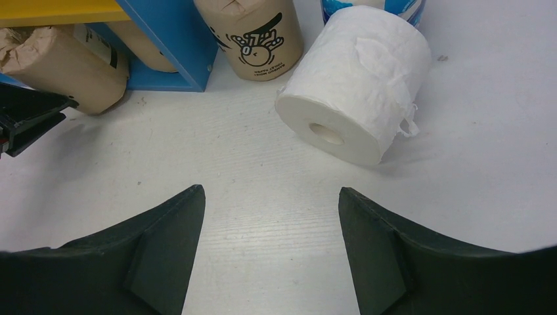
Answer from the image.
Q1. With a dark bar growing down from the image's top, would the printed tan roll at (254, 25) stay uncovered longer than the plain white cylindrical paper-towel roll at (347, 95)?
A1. no

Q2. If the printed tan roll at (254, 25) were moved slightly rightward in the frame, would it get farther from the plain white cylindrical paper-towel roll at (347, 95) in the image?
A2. no

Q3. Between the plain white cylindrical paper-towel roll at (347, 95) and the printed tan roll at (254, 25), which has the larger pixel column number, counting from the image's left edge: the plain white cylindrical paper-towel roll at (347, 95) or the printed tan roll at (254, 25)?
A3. the plain white cylindrical paper-towel roll

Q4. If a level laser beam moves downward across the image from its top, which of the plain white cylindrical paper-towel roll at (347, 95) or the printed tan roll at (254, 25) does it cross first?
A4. the printed tan roll

